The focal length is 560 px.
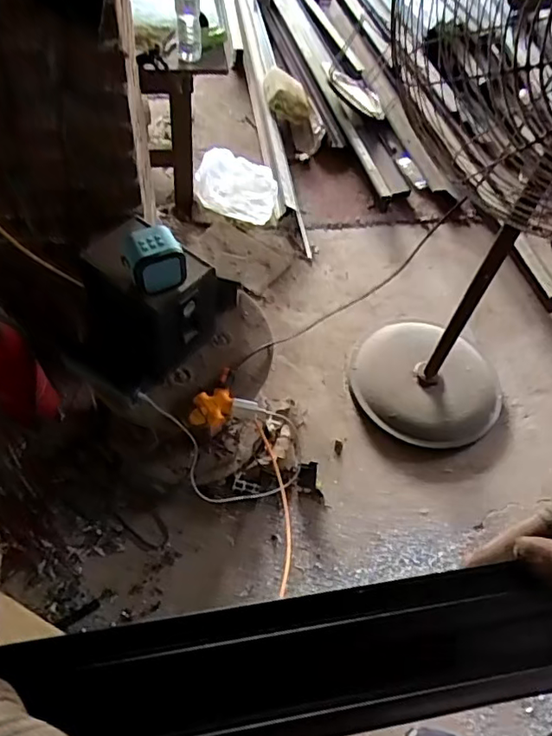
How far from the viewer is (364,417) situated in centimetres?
150.0

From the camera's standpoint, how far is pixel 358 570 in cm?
128.3

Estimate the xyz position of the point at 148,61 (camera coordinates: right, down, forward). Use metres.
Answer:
(-0.322, -0.771, 1.421)

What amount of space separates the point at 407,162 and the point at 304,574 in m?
1.52

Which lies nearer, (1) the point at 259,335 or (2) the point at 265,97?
(1) the point at 259,335

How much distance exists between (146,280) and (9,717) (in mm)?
721

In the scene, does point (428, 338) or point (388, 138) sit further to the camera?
point (388, 138)

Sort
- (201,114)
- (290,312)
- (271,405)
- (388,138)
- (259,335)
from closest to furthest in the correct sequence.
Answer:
(259,335) → (271,405) → (290,312) → (388,138) → (201,114)

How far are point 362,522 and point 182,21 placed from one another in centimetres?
130.7

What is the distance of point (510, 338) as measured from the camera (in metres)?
1.74

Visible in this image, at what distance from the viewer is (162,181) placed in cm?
187.0

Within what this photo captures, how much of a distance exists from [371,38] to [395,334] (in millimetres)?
1574

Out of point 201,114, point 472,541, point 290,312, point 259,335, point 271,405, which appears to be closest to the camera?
point 259,335

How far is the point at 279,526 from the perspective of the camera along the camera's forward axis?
1.32 metres

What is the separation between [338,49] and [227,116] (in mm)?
606

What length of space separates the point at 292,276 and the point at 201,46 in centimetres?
67.6

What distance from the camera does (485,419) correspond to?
5.003ft

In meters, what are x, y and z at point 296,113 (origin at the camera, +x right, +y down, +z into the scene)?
(0.081, -1.011, 2.243)

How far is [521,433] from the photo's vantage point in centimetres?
151.9

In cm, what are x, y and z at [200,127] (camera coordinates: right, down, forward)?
(-28.3, -89.6, 210.2)

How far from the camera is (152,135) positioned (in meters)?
2.19

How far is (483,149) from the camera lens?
3.148 ft

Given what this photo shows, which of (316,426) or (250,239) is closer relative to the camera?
(316,426)
